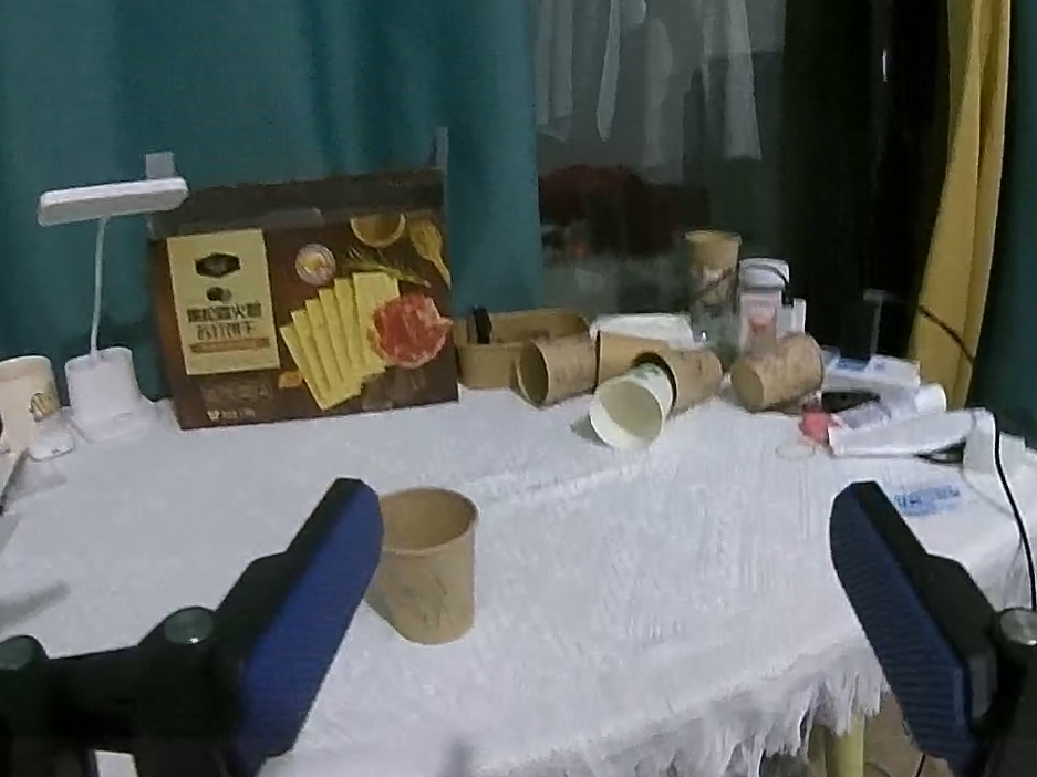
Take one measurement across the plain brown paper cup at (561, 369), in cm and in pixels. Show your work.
Physical size: about 9.5 cm
Opposite edges: (516, 375), (597, 366)
Size in the image = sqrt((597 - 516)^2 + (375 - 366)^2) = 81 px
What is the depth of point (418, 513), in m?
0.41
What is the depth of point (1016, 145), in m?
1.01
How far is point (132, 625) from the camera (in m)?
0.35
